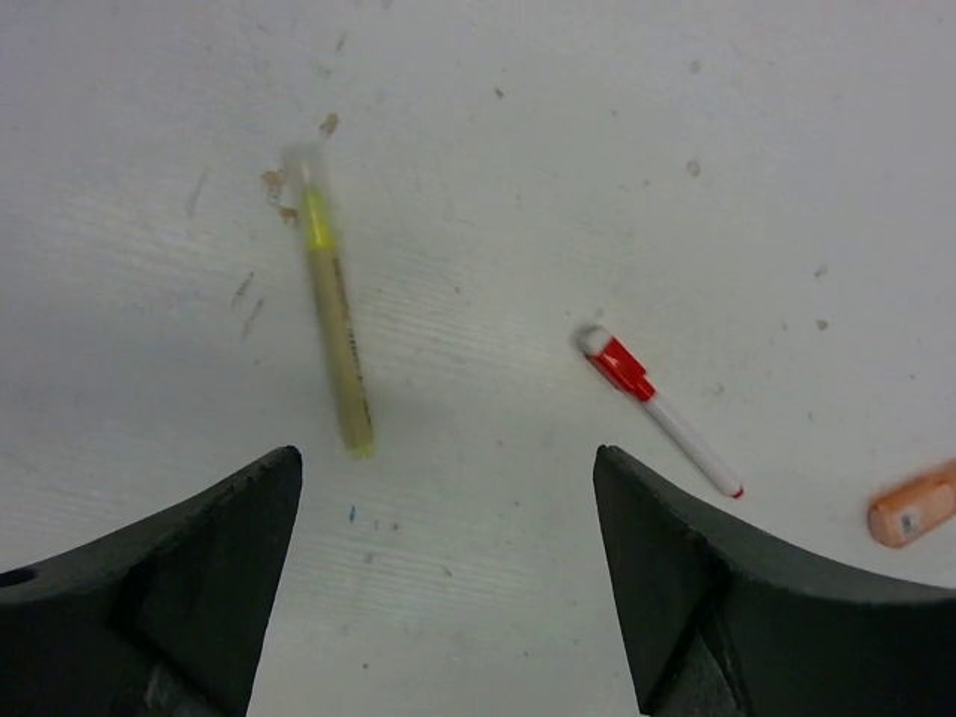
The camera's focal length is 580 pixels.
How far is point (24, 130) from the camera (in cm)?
19.1
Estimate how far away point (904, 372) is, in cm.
31.5
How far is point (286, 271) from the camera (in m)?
0.218
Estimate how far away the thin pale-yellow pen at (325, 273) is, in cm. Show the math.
Real size ≈ 12.1 cm
Edges: (298, 145), (364, 455)
Size in pixels = √((364 - 298)² + (455 - 145)²) = 317 px
Distance = focal length · real size / size in pixels = 580 · 12.1 / 317 = 22.1 cm
